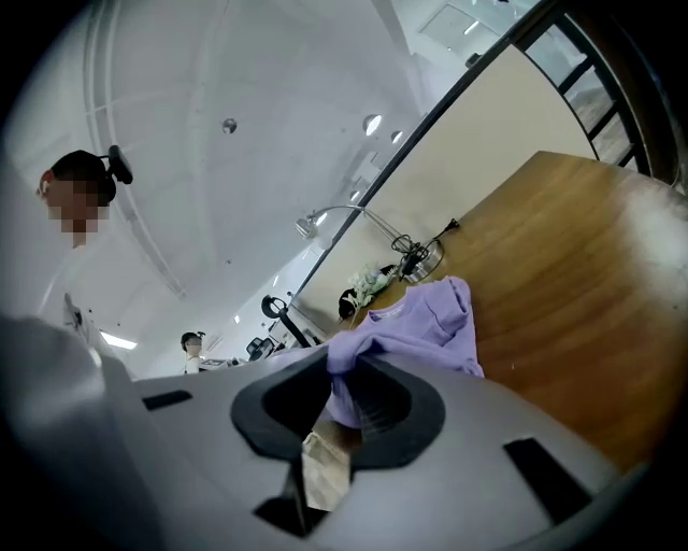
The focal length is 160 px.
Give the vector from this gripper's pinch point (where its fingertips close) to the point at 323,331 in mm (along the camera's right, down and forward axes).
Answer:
(-174, 512, 1257)

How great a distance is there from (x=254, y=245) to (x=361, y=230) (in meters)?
4.349

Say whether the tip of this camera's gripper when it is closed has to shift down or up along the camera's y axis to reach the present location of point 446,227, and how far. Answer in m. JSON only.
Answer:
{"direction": "up", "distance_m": 0.176}

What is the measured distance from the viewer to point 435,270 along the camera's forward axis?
377 millimetres

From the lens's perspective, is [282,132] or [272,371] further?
[282,132]

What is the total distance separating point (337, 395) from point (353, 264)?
2.171ft

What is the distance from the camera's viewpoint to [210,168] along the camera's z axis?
1994 mm

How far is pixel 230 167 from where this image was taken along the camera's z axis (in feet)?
7.658

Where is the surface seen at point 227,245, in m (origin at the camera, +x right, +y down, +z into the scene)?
(-2.854, -0.539, 3.468)

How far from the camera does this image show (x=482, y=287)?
8.56 inches

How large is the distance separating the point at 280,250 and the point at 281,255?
18.9 centimetres

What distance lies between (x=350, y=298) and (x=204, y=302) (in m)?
4.445

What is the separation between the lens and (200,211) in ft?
7.773

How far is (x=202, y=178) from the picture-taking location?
6.532ft

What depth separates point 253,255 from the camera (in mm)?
4195

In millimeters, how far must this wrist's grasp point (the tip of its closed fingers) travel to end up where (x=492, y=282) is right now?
264

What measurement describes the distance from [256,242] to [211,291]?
174.5 cm

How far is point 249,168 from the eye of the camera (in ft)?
8.875

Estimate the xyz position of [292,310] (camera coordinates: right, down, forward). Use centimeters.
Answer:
(-45.8, 38.6, 140.4)

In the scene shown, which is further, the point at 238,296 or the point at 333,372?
the point at 238,296

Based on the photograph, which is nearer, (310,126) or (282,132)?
(282,132)

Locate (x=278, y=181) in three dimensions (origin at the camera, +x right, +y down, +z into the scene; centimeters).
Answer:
(-162.0, -217.1, 362.9)

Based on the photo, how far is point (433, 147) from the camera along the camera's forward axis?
355mm

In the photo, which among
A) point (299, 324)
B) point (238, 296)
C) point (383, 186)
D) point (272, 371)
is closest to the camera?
point (272, 371)

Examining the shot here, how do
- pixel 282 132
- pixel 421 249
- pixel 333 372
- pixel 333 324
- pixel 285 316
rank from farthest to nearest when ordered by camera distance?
pixel 282 132 → pixel 333 324 → pixel 285 316 → pixel 421 249 → pixel 333 372

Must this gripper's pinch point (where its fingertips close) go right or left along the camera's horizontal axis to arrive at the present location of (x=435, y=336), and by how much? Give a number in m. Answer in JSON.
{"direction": "right", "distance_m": 0.136}

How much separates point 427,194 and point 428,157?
10.8cm
